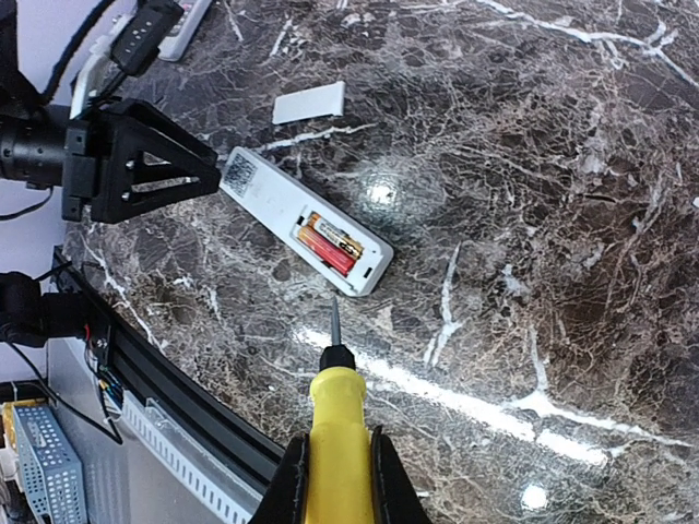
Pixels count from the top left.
**Question:** Which is farther out, the spot at (135, 237) or the spot at (301, 100)?
**Answer:** spot at (135, 237)

**Question:** how far away is the spot at (500, 245) from the spot at (301, 100)
I need it in inches. Just the number.
**Answer:** 6.9

**Question:** Depth reading at the spot at (245, 504), in inches? Just the number.
**Answer:** 10.9

**Question:** Which lies at a shorter distance from the camera: the spot at (384, 402) or the spot at (500, 245)?
**Answer:** spot at (500, 245)

**Question:** Give the depth of the spot at (605, 102) relative to the camera. I need it in inches. Just the number.
**Answer:** 6.3

**Question:** How far into the scene is the spot at (120, 374), counting from the camera, in inches? Just the number.
**Answer:** 15.5

**Question:** What is the Euclidean distance between the spot at (605, 102) and the spot at (135, 237), in inches? Just the number.
**Answer:** 17.4

